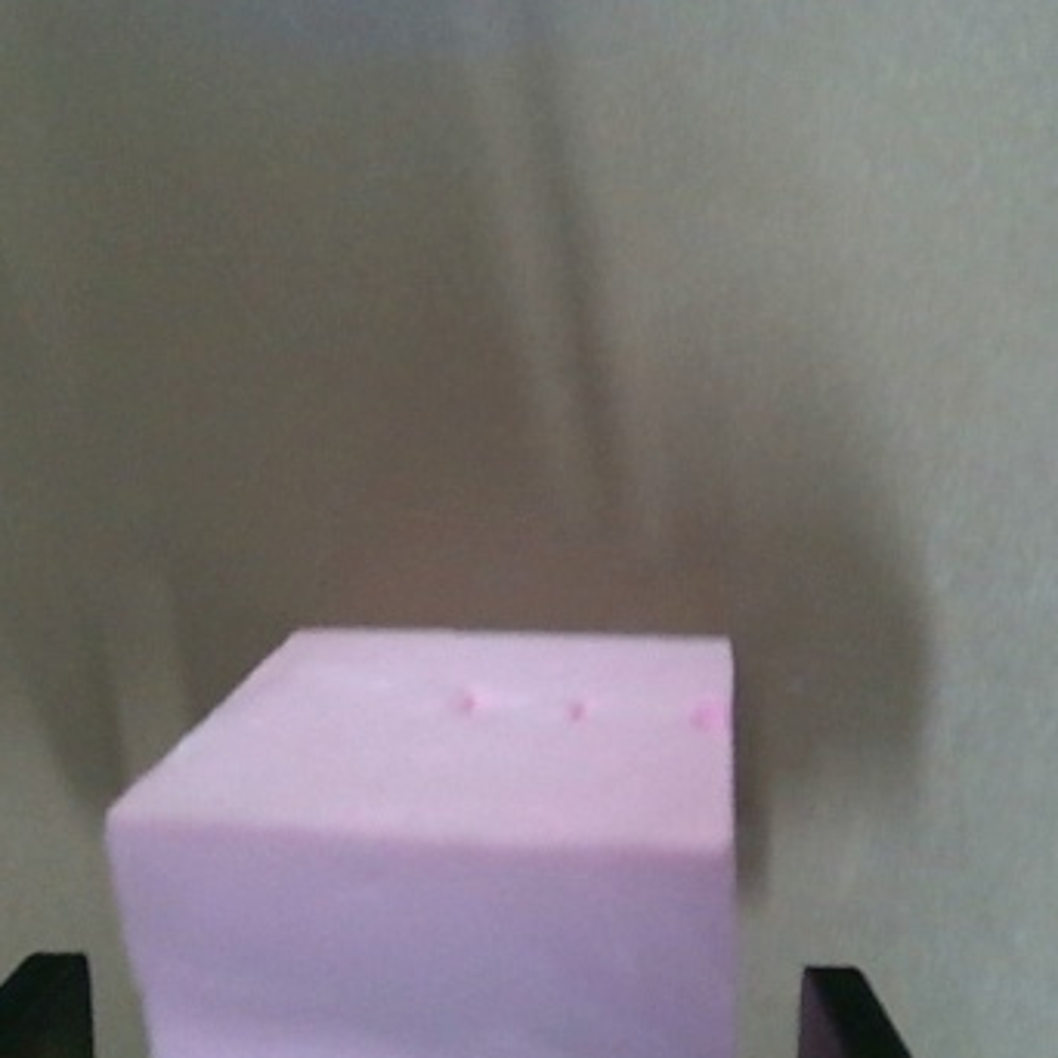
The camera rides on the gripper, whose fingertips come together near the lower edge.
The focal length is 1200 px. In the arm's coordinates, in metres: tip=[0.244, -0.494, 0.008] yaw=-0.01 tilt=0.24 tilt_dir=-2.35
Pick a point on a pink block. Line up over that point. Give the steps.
Pink block: at (428, 877)
Where the gripper would land: (448, 1026)
Offset right in the picture ≈ 0.010 m
Offset up in the picture ≈ 0.047 m
Picture right, in the arm's axes = (cos(yaw), sin(yaw)) = (cos(-0.01), sin(-0.01)) = (1.000, -0.010)
Picture up, in the arm's axes = (-sin(yaw), cos(yaw)) = (0.010, 1.000)
Move = offset right × picture right + offset up × picture up = 0.010 × (1.000, -0.010) + 0.047 × (0.010, 1.000) = (0.010, 0.047) m
Goal = tip + move = (0.244, -0.494) + (0.010, 0.047) = (0.254, -0.447) m
Distance to move = √(0.010² + 0.047²) = 0.048 m
Lined up already (within 0.02 m)? 0.048 ≥ 0.02, so no
